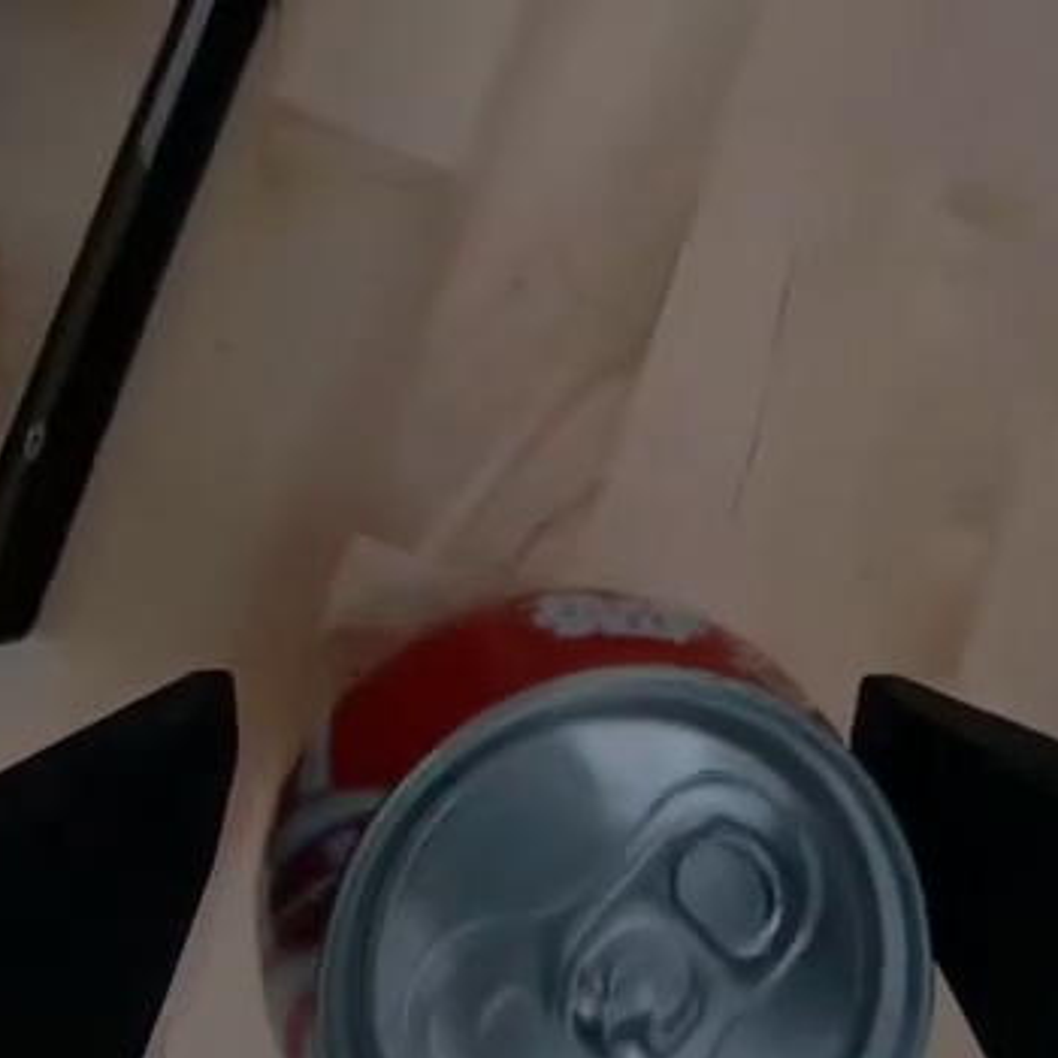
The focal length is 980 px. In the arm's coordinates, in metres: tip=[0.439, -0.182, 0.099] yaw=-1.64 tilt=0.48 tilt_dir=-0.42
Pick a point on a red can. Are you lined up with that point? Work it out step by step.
Red can: at (624, 878)
Where the gripper would land: (554, 724)
Error right in the image ≈ 0.002 m
Error up in the image ≈ -0.013 m
Image right, in the arm's axes = (cos(yaw), sin(yaw)) = (cos(-1.64), sin(-1.64)) = (-0.069, -0.998)
Image up, in the arm's axes = (-sin(yaw), cos(yaw)) = (0.998, -0.069)
Move = error right × image right + error up × image up = 0.002 × (-0.069, -0.998) + (-0.013) × (0.998, -0.069) = (-0.013, -0.001) m
Goal = tip + move = (0.439, -0.182) + (-0.013, -0.001) = (0.426, -0.183) m
Distance to move = √((-0.013)² + (-0.001)²) = 0.013 m
Lined up (within 0.02 m)? 0.013 < 0.02, so yes
